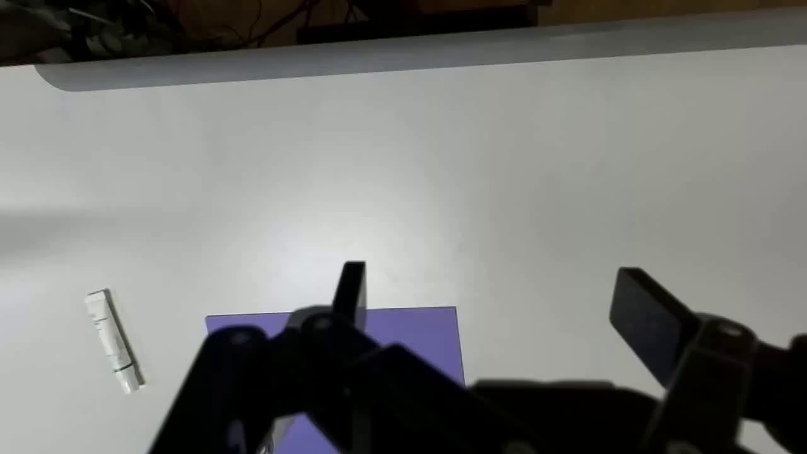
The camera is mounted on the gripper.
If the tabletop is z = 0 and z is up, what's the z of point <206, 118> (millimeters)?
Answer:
0 mm
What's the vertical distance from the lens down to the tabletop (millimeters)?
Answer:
512 mm
